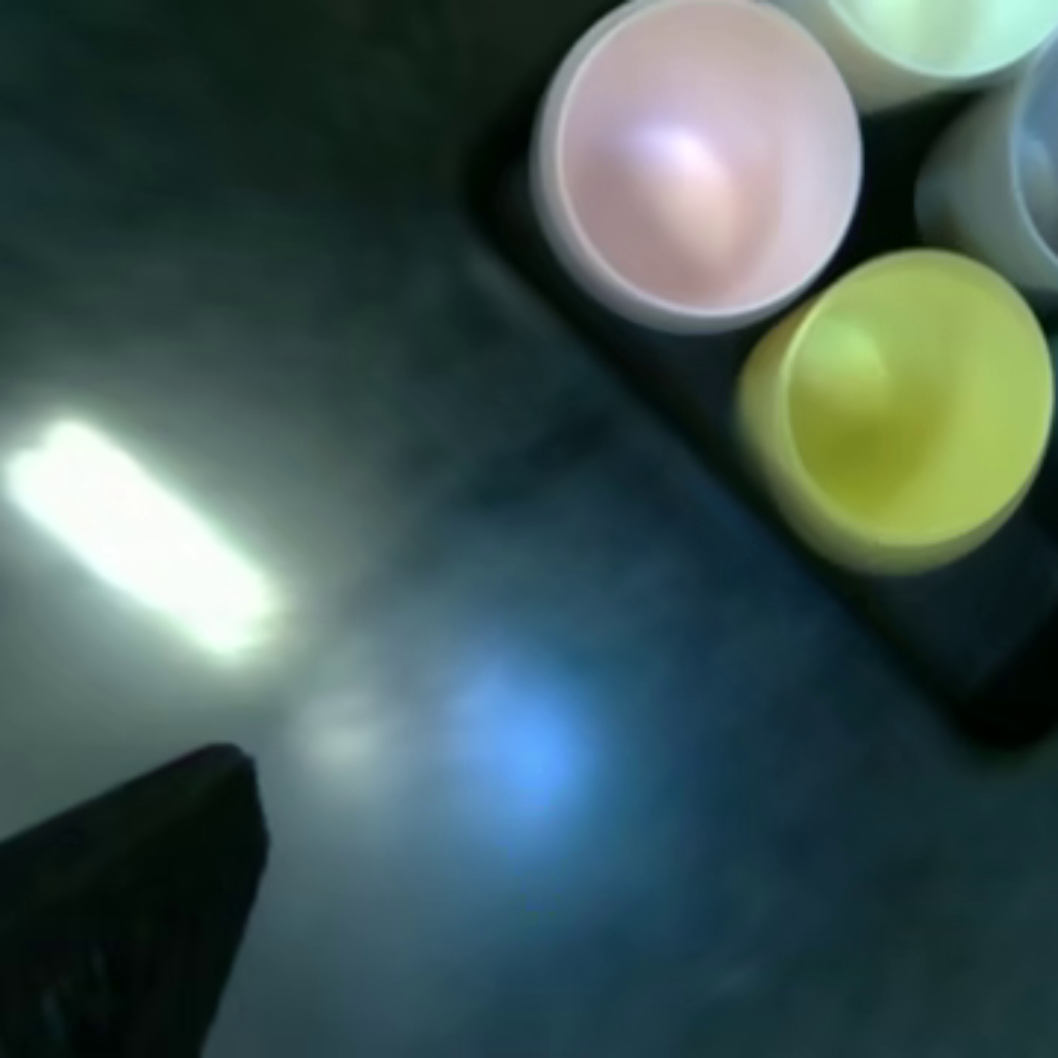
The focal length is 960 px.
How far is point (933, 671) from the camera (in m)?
0.356
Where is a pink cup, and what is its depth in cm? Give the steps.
Position in the image: (700, 130)
Edge pixels: (533, 166), (859, 166)
Apparent size = 859 − 533 = 326 px
Actual size ≈ 8.0 cm
Depth = focal length × actual size / apparent size = 960 × 8.0 / 326 = 23.6 cm
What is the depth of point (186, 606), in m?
0.304
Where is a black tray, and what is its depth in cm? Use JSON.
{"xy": [1009, 627], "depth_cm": 35.8}
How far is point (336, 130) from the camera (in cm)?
29.6
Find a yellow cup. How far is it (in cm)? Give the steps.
Position in the image: (897, 380)
Edge pixels: (826, 292), (989, 536)
Apparent size = √((989 − 826)² + (536 − 292)²) = 293 px
Actual size ≈ 7.8 cm
Depth = focal length × actual size / apparent size = 960 × 7.8 / 293 = 25.6 cm
